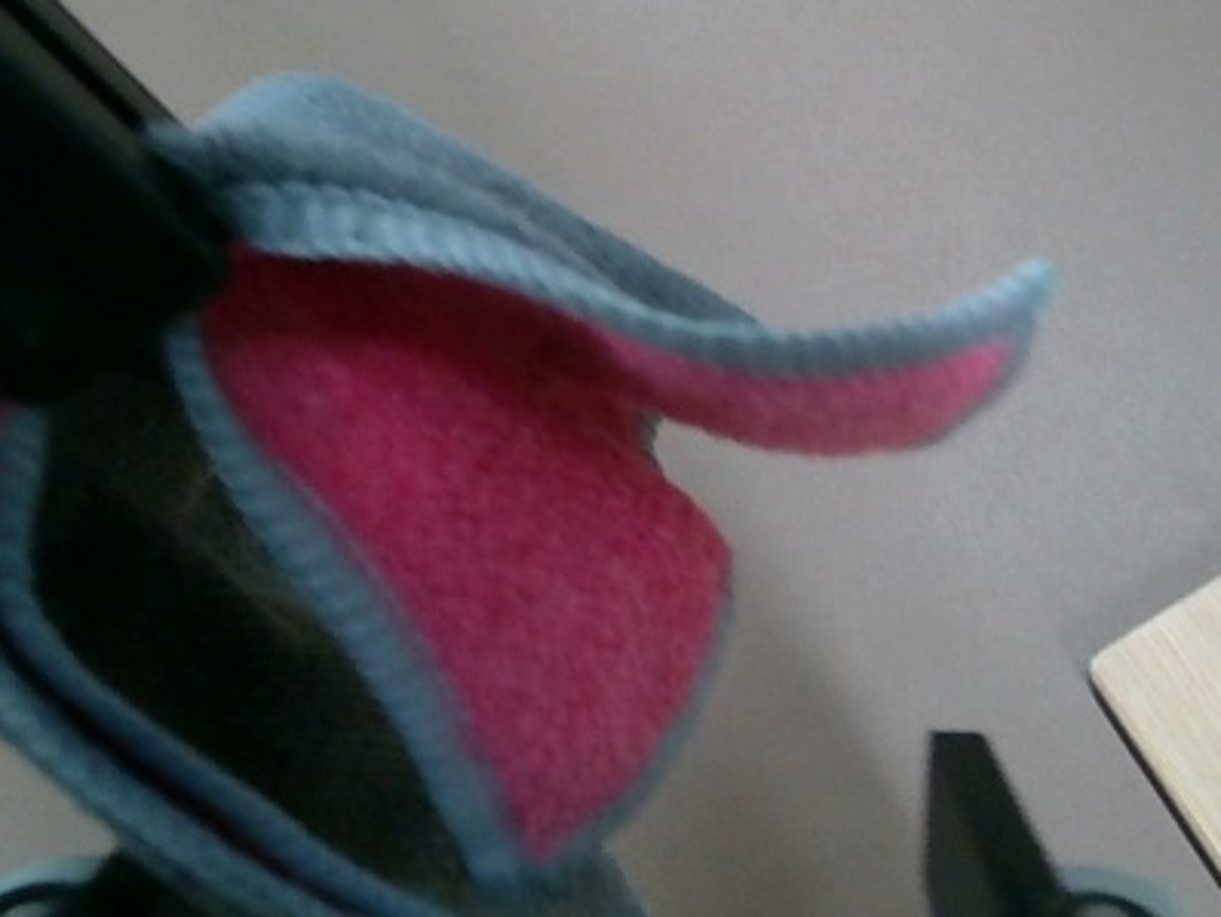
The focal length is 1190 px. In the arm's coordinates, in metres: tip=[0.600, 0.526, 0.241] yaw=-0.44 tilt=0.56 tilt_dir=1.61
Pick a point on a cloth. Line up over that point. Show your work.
Cloth: at (342, 596)
Where the gripper would land: (616, 764)
Gap right in the picture ≈ -0.003 m
Gap up in the picture ≈ 0.013 m
Picture right, in the arm's axes = (cos(yaw), sin(yaw)) = (cos(-0.44), sin(-0.44)) = (0.905, -0.426)
Picture up, in the arm's axes = (-sin(yaw), cos(yaw)) = (0.426, 0.905)
Move = gap right · picture right + gap up · picture up = -0.003 · (0.905, -0.426) + 0.013 · (0.426, 0.905) = (0.003, 0.013) m
Target = tip + move = (0.600, 0.526) + (0.003, 0.013) = (0.603, 0.539) m
Length of the move = √(0.003² + 0.013²) = 0.013 m
Lined up before the move (within 0.02 m)? 0.013 < 0.02, so yes
